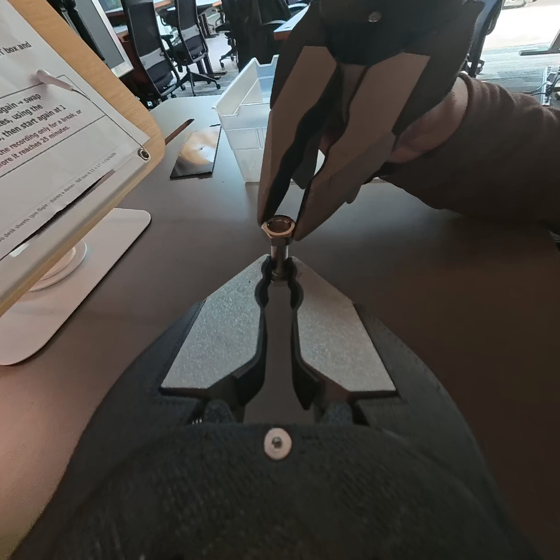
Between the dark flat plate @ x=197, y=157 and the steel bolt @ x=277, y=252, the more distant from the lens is the dark flat plate.
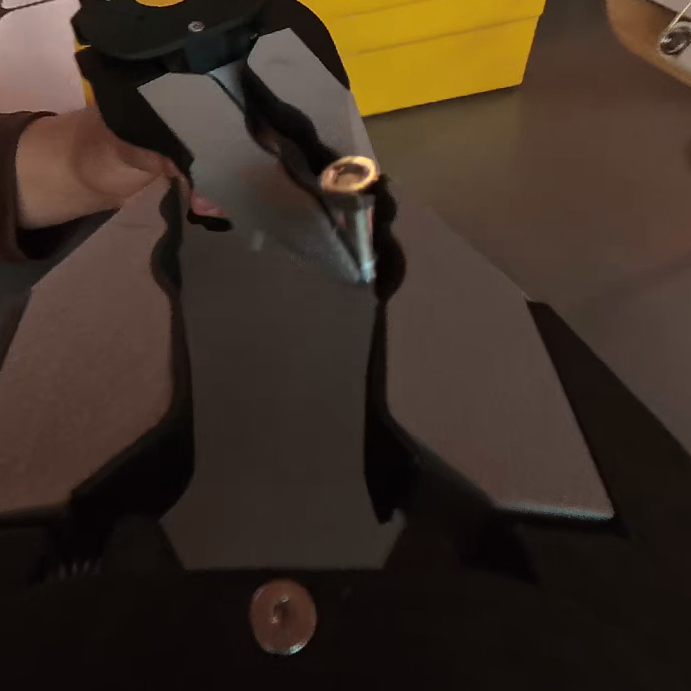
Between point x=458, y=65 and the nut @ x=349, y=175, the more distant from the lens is point x=458, y=65.
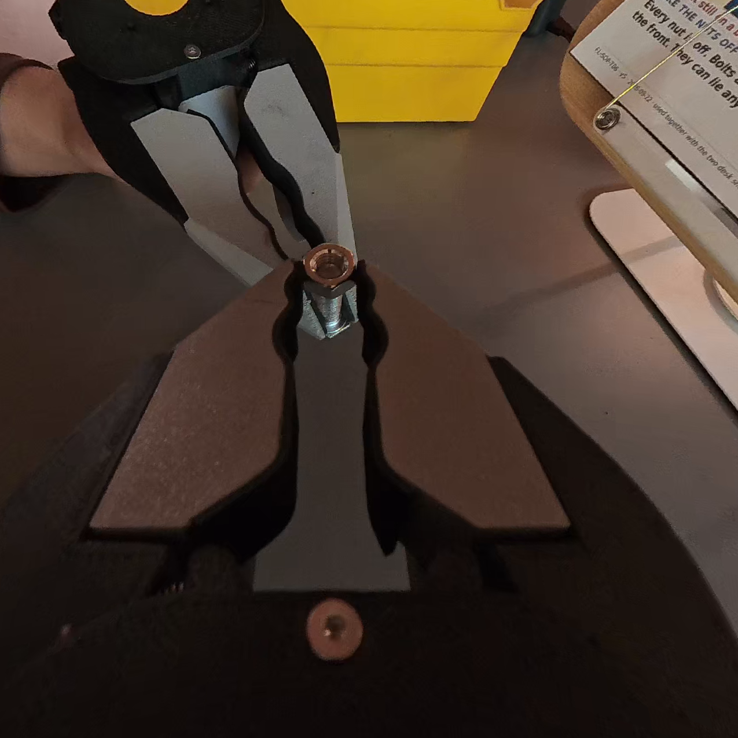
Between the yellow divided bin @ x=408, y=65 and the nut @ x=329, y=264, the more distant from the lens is the yellow divided bin.
